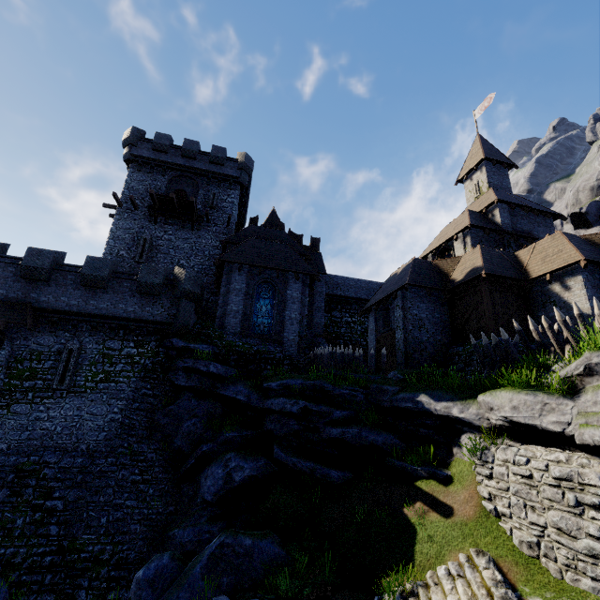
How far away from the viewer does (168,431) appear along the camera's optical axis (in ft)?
53.1

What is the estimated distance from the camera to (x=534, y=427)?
8.33 metres

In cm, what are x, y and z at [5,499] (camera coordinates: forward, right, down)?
(1396, -1372, 927)

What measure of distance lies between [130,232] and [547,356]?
2839 cm

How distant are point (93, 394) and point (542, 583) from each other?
1948 centimetres

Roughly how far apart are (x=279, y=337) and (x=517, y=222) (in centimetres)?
2204

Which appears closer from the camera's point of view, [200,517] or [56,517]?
[200,517]

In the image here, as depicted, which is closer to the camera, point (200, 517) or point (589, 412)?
point (589, 412)

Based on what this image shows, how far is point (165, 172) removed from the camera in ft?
90.7

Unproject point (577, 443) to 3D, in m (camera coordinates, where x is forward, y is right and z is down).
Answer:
(7.37, 6.83, 3.54)

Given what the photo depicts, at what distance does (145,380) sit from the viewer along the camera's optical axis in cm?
1712

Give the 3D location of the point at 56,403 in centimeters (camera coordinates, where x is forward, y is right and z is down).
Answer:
(1593, -1292, 550)

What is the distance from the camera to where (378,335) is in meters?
23.0

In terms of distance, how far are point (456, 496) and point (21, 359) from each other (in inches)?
838

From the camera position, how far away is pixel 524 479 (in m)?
8.09

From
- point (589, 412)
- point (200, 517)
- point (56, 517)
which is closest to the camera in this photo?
point (589, 412)

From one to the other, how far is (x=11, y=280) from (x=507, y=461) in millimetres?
24298

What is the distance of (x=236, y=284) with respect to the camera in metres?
19.9

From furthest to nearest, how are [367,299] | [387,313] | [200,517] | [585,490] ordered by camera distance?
[367,299] → [387,313] → [200,517] → [585,490]

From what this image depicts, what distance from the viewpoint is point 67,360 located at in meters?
16.6

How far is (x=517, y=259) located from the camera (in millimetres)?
20141

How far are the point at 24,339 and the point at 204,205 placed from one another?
1682 cm

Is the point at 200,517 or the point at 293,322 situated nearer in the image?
the point at 200,517
